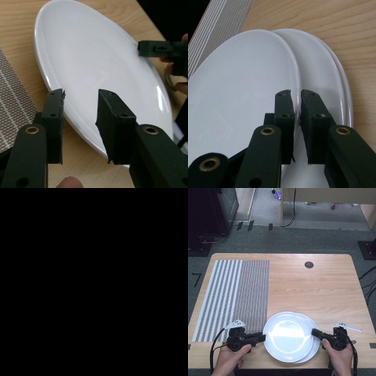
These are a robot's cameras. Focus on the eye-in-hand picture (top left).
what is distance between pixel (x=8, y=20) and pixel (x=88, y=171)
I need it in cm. Estimated: 17.3 cm.
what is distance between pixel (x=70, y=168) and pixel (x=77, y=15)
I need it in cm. Estimated: 15.4 cm.
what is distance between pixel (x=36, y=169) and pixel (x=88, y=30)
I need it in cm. Estimated: 17.1 cm.
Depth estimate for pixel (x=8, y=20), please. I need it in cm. Pixel (x=8, y=20) sits about 16.7 cm away.
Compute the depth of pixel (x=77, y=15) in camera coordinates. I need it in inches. Around 7.1 in.
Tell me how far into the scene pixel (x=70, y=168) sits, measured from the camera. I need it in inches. 5.8 in from the camera.
